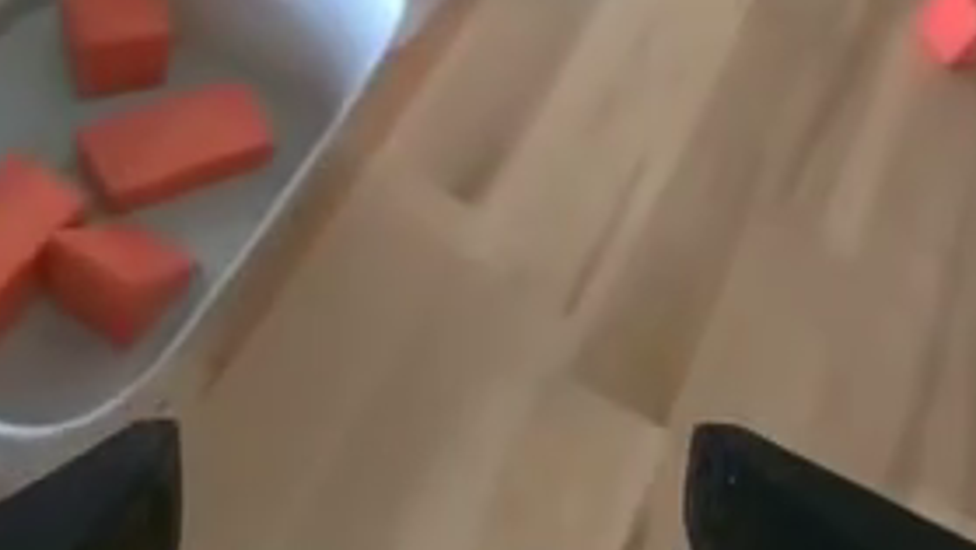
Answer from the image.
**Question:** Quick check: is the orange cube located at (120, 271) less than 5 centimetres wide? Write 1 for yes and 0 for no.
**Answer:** 1

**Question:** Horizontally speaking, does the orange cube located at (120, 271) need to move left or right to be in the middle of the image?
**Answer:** right

